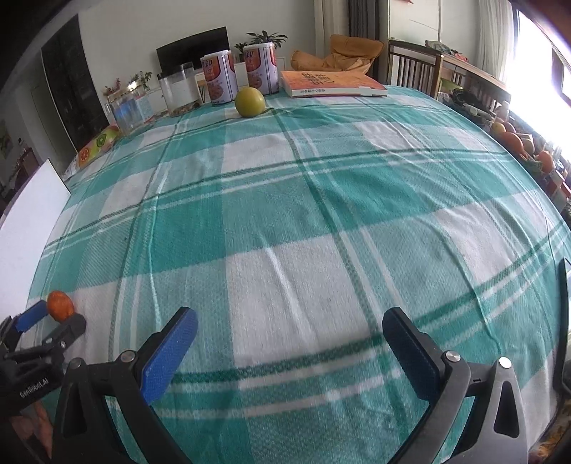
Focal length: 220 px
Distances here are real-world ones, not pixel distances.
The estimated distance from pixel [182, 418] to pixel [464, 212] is 27.0 cm.
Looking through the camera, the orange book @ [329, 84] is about 34.0 cm away.
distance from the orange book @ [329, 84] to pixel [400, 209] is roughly 33.6 cm
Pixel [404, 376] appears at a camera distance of 9.3 cm.
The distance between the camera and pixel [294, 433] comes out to 8.1 cm.
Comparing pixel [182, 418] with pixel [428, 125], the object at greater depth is pixel [428, 125].
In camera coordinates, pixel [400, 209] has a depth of 16.4 cm.
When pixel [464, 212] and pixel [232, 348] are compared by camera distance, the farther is pixel [464, 212].
